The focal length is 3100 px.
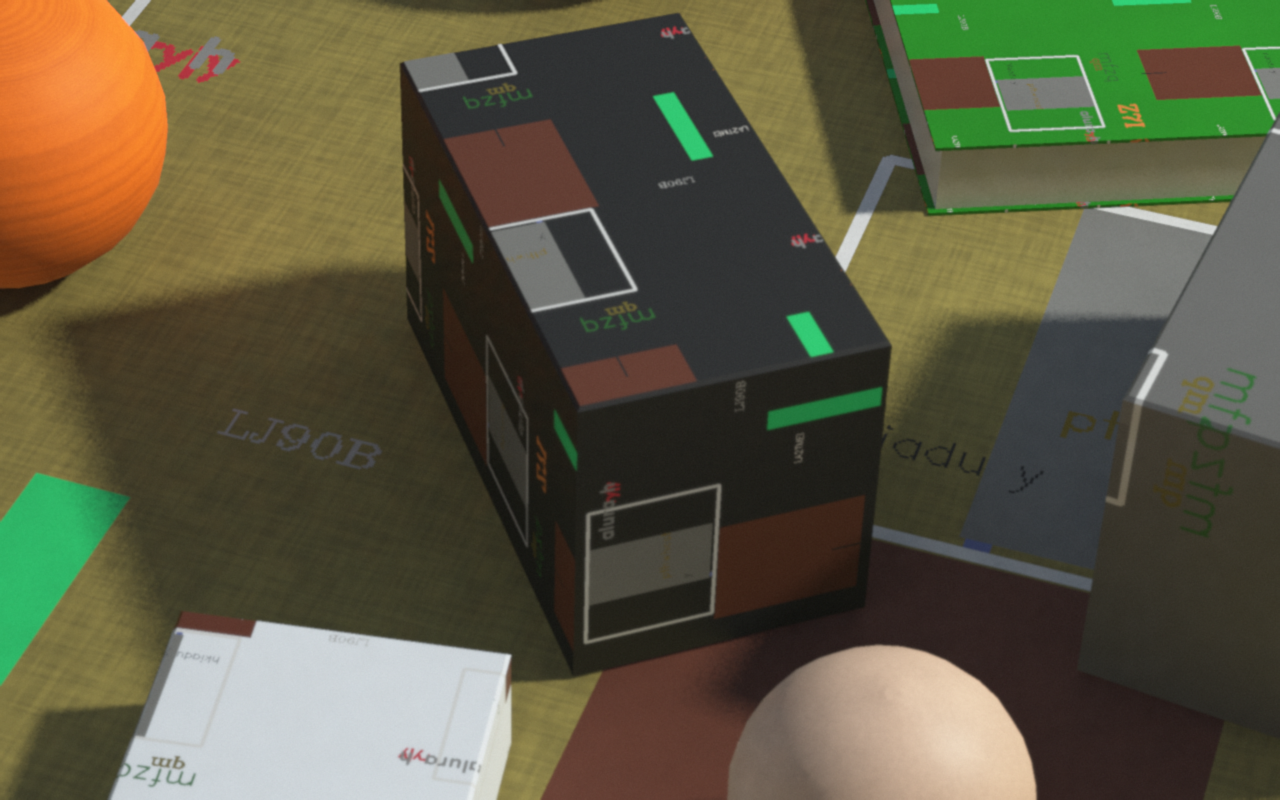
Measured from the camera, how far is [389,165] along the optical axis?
761 millimetres

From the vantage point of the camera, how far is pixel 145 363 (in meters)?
0.702

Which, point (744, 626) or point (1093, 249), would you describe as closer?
point (744, 626)

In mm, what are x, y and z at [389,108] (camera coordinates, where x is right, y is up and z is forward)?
(-63, 73, 779)

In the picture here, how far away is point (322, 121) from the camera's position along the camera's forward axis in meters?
0.774

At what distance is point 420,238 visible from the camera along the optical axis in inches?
26.93

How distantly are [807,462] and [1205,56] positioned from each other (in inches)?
8.36

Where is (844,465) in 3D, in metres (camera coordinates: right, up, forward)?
(0.041, -0.013, 0.618)

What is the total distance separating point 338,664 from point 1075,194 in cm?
24.8

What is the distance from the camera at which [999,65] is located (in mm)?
764

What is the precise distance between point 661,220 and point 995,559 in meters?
0.106

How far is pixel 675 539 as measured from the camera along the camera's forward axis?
2.018 ft

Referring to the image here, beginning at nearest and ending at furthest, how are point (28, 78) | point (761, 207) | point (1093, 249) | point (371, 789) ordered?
point (371, 789) < point (761, 207) < point (28, 78) < point (1093, 249)

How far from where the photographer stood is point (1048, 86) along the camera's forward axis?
0.758m

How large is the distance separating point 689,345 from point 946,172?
16.6 centimetres

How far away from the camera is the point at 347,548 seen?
2.160 ft

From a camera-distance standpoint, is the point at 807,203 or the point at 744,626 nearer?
the point at 744,626
